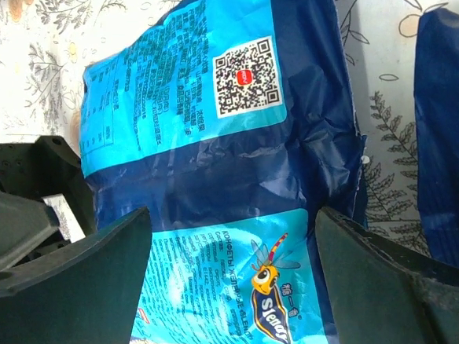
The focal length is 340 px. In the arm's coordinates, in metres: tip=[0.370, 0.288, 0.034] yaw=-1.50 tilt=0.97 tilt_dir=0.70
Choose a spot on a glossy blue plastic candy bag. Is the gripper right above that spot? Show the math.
Glossy blue plastic candy bag: at (229, 154)
Spot straight below the gripper: (233, 214)
Gap right in the picture ~ 0.003 m
Gap up in the picture ~ 0.028 m
Picture right, in the arm's axes = (cos(yaw), sin(yaw)) = (cos(-1.50), sin(-1.50)) = (0.071, -0.997)
Picture up, in the arm's axes = (-sin(yaw), cos(yaw)) = (0.997, 0.071)
Move = gap right * picture right + gap up * picture up = 0.003 * (0.071, -0.997) + 0.028 * (0.997, 0.071) = (0.028, -0.001) m
Goal = tip + move = (0.370, 0.288) + (0.028, -0.001) = (0.398, 0.287) m
Distance to move = sqrt(0.028**2 + (-0.001)**2) = 0.028 m
Lined up (within 0.02 m)? 0.028 >= 0.02, so no
